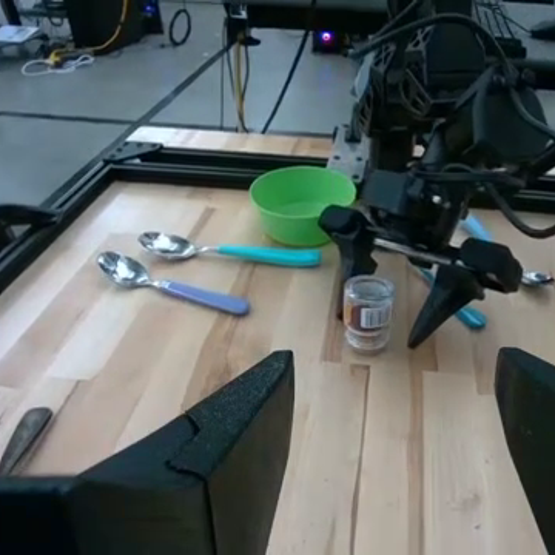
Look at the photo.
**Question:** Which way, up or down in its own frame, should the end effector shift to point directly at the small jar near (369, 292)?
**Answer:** down

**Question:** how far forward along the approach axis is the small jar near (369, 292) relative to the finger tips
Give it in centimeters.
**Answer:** 28.4 cm

